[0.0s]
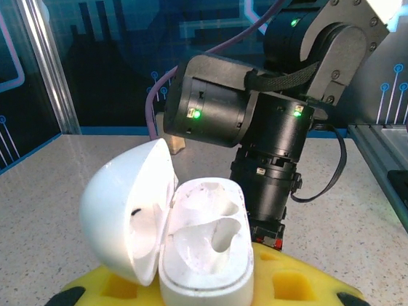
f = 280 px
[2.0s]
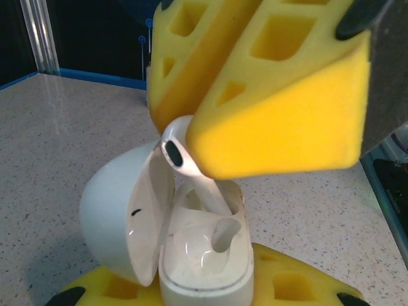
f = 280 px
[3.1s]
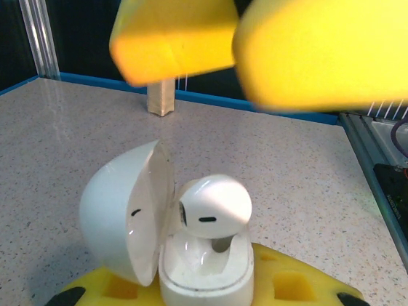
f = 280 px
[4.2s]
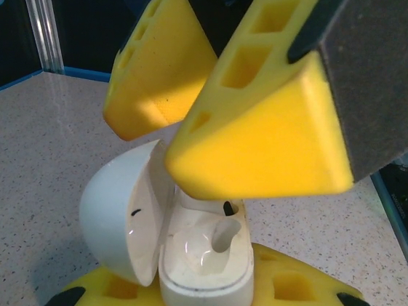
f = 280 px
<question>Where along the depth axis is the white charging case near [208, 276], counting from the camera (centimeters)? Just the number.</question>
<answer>5.3</answer>
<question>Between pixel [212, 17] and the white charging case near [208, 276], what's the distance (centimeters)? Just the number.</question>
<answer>10.5</answer>
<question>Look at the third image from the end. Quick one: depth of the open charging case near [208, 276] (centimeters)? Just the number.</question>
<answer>5.3</answer>
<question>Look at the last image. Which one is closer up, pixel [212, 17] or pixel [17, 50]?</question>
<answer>pixel [212, 17]</answer>
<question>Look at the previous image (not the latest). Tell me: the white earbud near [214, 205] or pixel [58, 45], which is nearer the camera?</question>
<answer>white earbud near [214, 205]</answer>
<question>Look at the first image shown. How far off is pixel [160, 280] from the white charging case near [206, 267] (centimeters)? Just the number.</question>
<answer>0.9</answer>
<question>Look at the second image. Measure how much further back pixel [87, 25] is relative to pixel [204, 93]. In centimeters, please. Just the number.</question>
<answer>59.6</answer>
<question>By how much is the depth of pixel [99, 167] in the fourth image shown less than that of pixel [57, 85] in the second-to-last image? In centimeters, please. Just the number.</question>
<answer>24.9</answer>
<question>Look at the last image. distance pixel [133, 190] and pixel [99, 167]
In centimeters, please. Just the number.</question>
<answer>36.8</answer>
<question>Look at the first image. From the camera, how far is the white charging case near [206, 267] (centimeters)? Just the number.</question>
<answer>5.5</answer>
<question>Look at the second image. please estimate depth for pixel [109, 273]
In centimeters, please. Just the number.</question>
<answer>6.6</answer>
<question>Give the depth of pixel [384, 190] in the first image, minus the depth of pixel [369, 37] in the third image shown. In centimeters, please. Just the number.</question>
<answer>39.1</answer>
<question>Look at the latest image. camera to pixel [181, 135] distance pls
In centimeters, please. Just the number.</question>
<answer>6.2</answer>
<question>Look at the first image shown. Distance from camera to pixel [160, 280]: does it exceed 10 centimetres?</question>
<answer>Nope</answer>
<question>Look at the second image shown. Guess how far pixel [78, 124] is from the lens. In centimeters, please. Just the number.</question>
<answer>49.1</answer>
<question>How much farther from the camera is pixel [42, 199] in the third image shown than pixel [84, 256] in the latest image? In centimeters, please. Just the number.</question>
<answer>6.6</answer>
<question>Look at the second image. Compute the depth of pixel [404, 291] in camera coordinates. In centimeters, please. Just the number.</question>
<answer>27.2</answer>
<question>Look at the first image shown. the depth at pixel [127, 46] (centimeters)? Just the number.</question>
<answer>67.6</answer>
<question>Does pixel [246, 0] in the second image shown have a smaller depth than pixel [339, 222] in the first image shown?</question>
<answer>Yep</answer>
